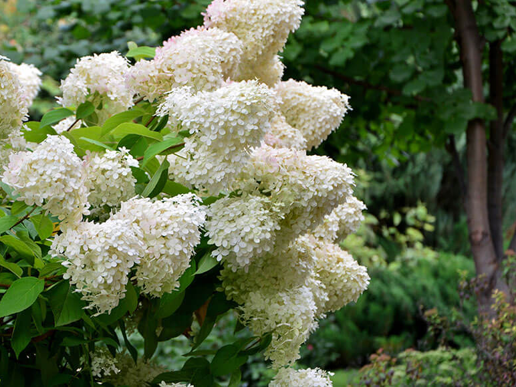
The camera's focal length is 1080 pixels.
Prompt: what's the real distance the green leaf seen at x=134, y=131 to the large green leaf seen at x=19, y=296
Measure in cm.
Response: Roughly 38 centimetres.

